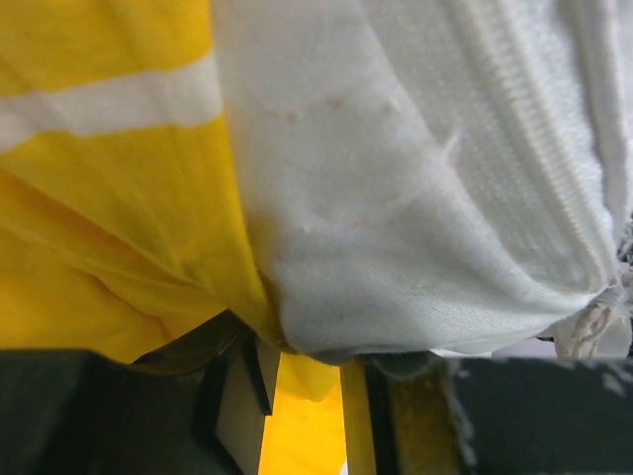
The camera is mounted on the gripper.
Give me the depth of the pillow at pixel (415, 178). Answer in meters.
0.068 m
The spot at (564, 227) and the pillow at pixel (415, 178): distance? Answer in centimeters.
3.1 cm
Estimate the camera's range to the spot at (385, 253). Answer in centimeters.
7.4 cm
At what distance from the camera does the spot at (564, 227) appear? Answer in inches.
2.9 in
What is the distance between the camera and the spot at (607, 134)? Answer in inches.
2.7 in
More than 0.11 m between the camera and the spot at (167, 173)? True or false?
false
